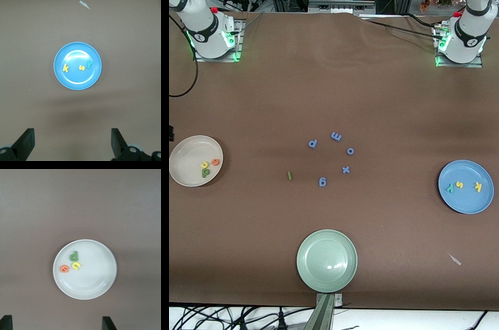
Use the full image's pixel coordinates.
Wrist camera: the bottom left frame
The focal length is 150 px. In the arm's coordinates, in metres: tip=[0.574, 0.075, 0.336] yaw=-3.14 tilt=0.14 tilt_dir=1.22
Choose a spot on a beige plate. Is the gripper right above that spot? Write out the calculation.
Beige plate: at (96, 272)
Where the gripper would land: (69, 257)
Offset right in the image ≈ 0.089 m
Offset up in the image ≈ -0.050 m
Image right, in the arm's axes = (cos(yaw), sin(yaw)) = (cos(-3.14), sin(-3.14)) = (-1.000, -0.002)
Image up, in the arm's axes = (-sin(yaw), cos(yaw)) = (0.002, -1.000)
Move = offset right · image right + offset up · image up = 0.089 · (-1.000, -0.002) + (-0.050) · (0.002, -1.000) = (-0.089, 0.050) m
Target = tip + move = (0.574, 0.075) + (-0.089, 0.050) = (0.485, 0.125) m
Length of the move = √((-0.089)² + 0.050²) = 0.102 m
Lined up (within 0.02 m)? 0.102 ≥ 0.02, so no
